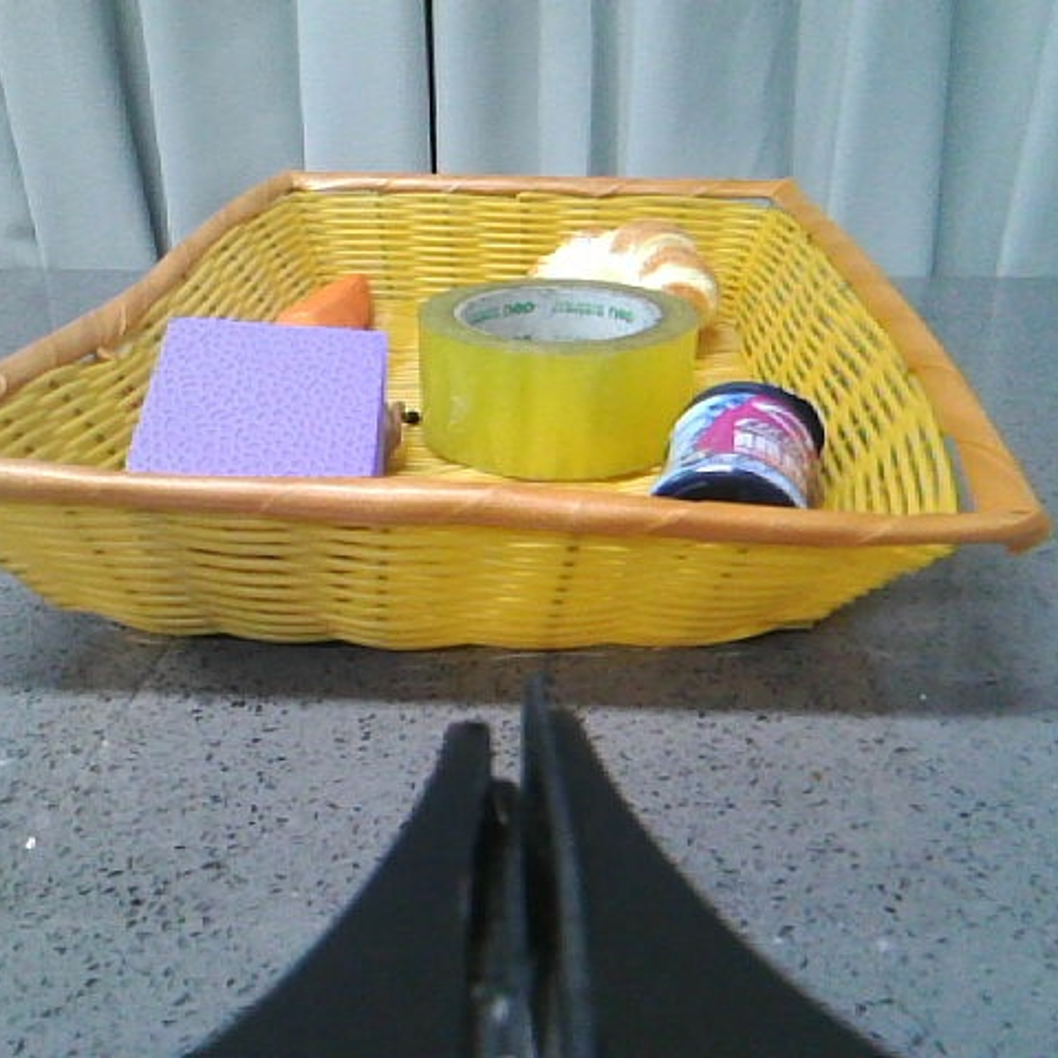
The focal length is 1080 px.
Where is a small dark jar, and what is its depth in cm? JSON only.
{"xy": [741, 446], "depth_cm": 30.2}
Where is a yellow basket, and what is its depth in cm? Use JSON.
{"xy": [459, 560], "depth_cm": 26.2}
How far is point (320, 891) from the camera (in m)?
0.224
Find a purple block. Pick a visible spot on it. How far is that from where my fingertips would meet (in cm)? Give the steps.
Where the fingertips would meet: pixel (523, 801), depth ≈ 11.7 cm
Purple block: pixel (263, 400), depth ≈ 28.3 cm
Forward = object depth - fingertip depth = 28.3 - 11.7 = 16.6 cm
Right of the fingertips ≈ -6.3 cm
Down from the fingertips ≈ -5.9 cm
Straight-line distance = sqrt(forward^2 + right^2 + down^2) = sqrt(16.6^2 + (-6.3)^2 + (-5.9)^2) = 18.7 cm
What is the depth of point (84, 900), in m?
0.223
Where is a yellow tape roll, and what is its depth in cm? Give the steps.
Pixel: (560, 375)
Opposite edges: (419, 380), (693, 380)
Size in the image = 693 - 419 = 274 px
Actual size ≈ 10.5 cm
Distance from the camera = focal length * actual size / size in the image = 1080 * 10.5 / 274 = 41.4 cm
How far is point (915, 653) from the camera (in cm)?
30.2
